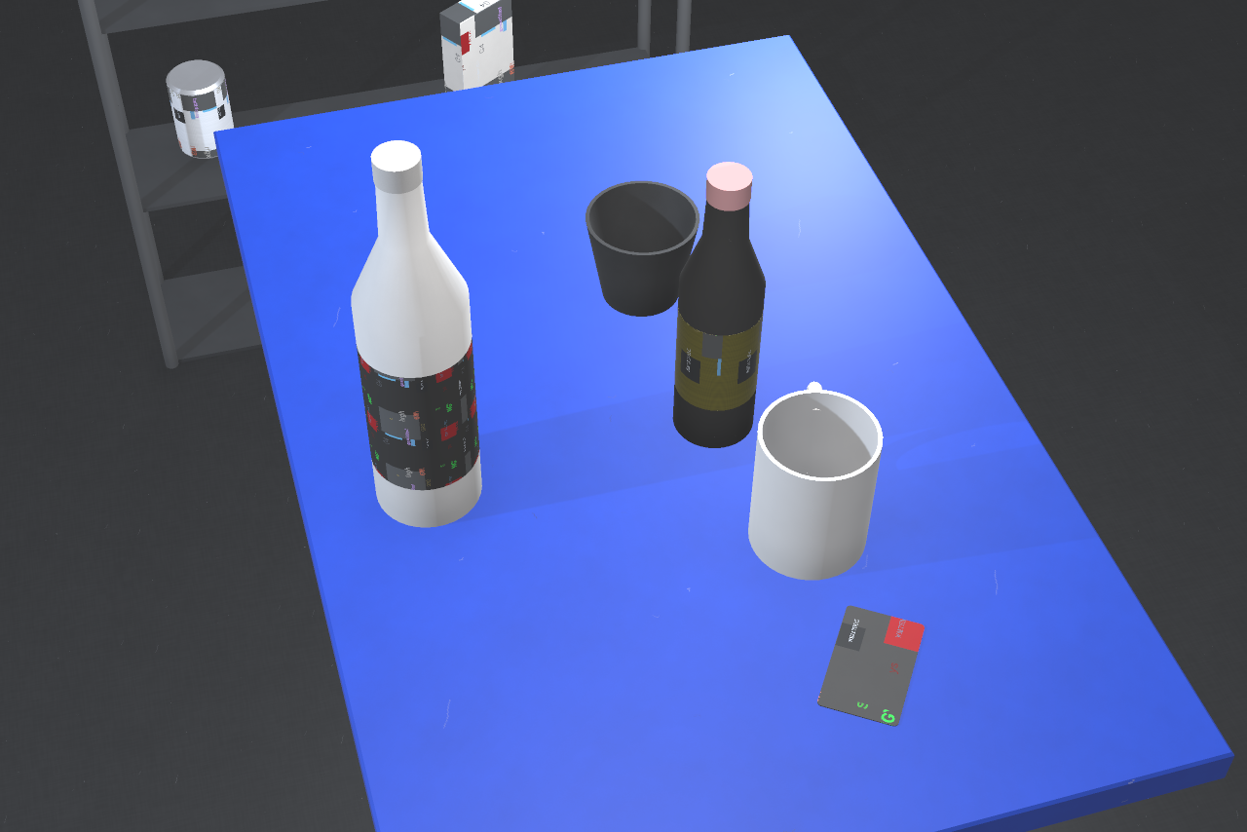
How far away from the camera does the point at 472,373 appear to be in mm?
1220

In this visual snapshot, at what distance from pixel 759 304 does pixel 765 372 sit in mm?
148

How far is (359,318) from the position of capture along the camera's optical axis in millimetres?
1160

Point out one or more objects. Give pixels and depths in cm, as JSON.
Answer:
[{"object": "bottle", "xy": [415, 356], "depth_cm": 116.3}, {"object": "cup", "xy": [641, 230], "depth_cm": 145.6}]

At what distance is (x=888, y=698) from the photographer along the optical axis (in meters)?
1.190

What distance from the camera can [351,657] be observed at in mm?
1208

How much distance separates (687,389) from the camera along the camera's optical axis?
51.53 inches

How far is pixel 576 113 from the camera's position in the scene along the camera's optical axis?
1.615m

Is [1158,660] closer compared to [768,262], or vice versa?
[1158,660]

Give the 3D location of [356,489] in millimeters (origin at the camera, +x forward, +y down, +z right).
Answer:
(1309, 53, -192)

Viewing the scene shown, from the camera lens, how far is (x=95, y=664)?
2.179 m

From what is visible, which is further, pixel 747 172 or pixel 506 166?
pixel 506 166

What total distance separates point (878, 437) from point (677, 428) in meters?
0.190

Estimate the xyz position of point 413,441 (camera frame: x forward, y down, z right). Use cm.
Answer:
(122.1, 1.7, -14.0)

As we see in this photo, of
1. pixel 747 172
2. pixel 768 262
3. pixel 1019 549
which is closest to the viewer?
pixel 747 172

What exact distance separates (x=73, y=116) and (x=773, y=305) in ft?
5.939

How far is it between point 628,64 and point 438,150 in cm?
20.8

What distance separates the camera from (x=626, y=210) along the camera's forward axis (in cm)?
144.3
